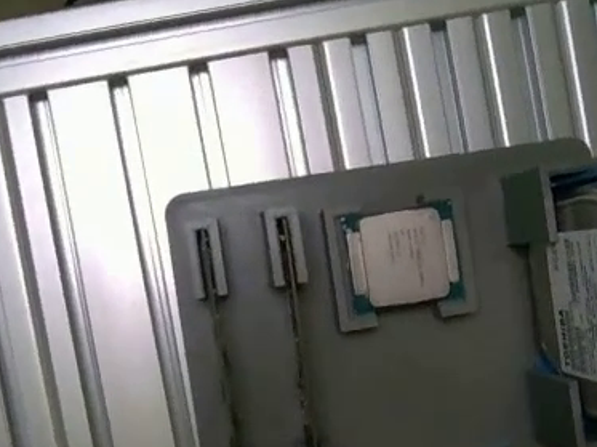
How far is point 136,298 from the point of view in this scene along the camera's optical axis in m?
0.301

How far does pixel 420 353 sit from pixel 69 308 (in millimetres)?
172

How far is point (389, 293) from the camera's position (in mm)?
294

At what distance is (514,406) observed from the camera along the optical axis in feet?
1.015

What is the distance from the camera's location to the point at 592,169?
10.70 inches

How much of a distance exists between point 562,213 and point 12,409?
268 mm

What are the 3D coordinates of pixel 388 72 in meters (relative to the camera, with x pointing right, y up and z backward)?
(0.043, 0.073, -0.324)

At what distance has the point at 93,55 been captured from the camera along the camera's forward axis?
12.08 inches

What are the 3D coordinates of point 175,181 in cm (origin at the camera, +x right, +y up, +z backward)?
(-6.0, 2.0, -30.7)

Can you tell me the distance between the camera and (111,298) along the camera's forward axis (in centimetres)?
29.9

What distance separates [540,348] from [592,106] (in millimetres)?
123

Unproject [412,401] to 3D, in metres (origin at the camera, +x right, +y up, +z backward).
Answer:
(0.054, -0.086, -0.304)

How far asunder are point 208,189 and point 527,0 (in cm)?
18.4

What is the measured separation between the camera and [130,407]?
0.296 m

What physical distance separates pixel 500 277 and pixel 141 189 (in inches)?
7.04

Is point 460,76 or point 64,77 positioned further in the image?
point 460,76

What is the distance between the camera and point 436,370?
306 mm

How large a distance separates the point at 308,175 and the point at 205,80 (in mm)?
69

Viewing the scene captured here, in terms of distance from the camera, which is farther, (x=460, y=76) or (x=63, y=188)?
(x=460, y=76)

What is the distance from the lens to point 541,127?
1.088 feet
